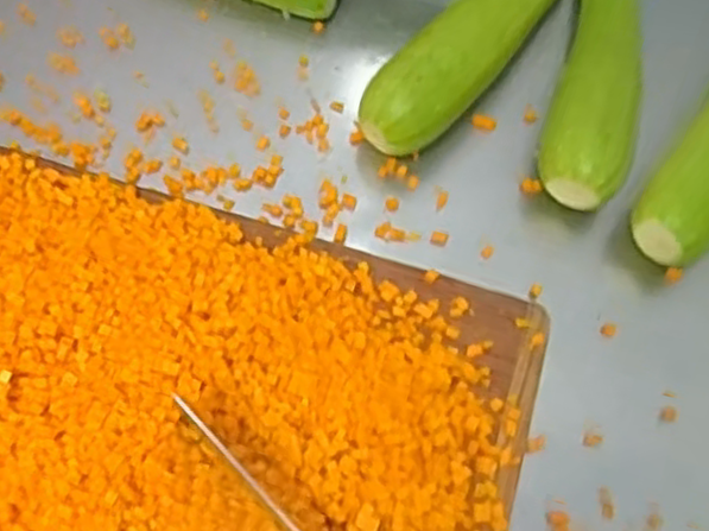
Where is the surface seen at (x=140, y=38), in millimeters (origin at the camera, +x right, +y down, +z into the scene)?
(-189, -201, 713)

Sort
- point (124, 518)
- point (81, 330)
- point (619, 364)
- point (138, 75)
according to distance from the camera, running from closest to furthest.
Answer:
1. point (124, 518)
2. point (81, 330)
3. point (619, 364)
4. point (138, 75)

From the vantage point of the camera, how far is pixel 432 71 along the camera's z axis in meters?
0.62

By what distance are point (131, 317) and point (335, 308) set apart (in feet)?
0.46

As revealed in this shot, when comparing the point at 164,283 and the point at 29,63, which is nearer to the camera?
the point at 164,283

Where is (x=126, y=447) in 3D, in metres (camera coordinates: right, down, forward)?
(-0.142, 0.113, 0.514)

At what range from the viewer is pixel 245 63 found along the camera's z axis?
0.70 m

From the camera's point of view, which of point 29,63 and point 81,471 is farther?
point 29,63

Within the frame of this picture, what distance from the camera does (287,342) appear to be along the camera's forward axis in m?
0.56

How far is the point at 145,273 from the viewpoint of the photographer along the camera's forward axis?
579 millimetres

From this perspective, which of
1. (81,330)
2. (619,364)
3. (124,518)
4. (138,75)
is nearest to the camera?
(124,518)

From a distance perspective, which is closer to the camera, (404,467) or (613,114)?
(404,467)

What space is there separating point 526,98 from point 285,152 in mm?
207

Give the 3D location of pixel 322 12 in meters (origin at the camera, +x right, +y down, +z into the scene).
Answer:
(-0.028, -0.219, 0.709)

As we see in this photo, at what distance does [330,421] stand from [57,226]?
0.25m

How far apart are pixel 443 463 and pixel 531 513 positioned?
0.09 meters

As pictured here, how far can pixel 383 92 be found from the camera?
62.2 centimetres

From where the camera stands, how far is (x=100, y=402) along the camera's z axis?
533 mm

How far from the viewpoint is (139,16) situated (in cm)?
72.3

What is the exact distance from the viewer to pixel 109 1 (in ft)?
2.39

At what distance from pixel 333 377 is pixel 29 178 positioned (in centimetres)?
28.2

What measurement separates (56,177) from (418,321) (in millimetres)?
296

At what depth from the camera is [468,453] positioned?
0.55m
